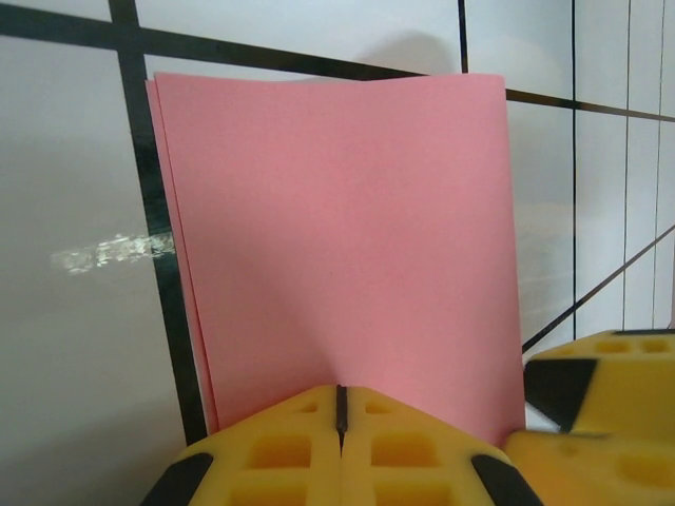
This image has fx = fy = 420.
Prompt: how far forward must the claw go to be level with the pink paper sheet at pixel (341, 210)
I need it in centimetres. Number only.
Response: 2.1

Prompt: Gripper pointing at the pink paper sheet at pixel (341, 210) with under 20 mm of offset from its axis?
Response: No.

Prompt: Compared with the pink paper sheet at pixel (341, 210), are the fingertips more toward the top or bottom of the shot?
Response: Bottom.

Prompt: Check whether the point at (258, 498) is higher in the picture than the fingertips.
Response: No.

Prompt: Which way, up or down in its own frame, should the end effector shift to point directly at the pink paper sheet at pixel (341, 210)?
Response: up

